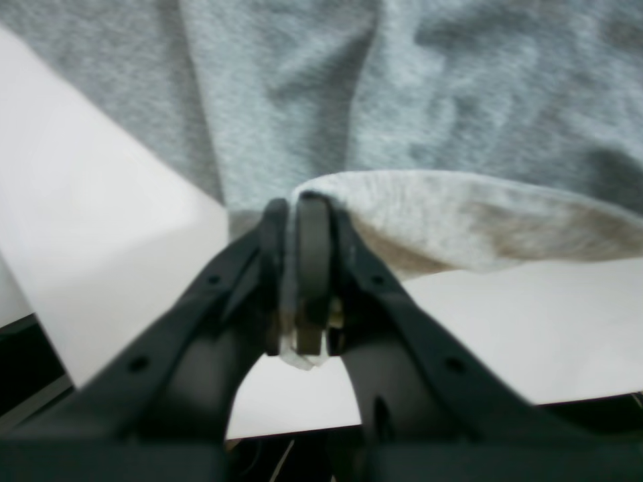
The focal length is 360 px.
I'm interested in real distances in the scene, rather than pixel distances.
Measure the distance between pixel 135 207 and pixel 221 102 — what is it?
0.419 feet

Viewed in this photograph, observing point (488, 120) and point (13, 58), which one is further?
point (13, 58)

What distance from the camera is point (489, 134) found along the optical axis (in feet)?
0.54

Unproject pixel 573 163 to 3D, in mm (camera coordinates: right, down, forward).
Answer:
(105, -33, 157)

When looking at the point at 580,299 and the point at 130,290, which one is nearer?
the point at 580,299

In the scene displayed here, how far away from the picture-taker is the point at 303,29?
181 millimetres

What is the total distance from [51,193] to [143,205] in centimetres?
9.9

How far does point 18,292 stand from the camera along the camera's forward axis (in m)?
0.35

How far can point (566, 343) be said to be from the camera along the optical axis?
0.20 metres

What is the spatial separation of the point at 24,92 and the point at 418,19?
300 millimetres

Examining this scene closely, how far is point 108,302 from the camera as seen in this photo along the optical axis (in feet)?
1.00

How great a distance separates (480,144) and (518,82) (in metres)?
0.03

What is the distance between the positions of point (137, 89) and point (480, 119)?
210 millimetres

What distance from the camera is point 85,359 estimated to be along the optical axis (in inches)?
13.14

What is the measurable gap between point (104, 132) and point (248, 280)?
0.790 feet

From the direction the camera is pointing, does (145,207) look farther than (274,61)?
Yes

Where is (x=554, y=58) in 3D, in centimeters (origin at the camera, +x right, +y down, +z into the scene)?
(9.6, -7.6, 15.6)

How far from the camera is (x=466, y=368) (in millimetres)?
62

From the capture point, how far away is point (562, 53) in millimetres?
155

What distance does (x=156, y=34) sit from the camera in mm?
221

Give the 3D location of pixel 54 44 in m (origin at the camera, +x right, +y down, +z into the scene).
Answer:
(-0.189, -0.139, 0.246)
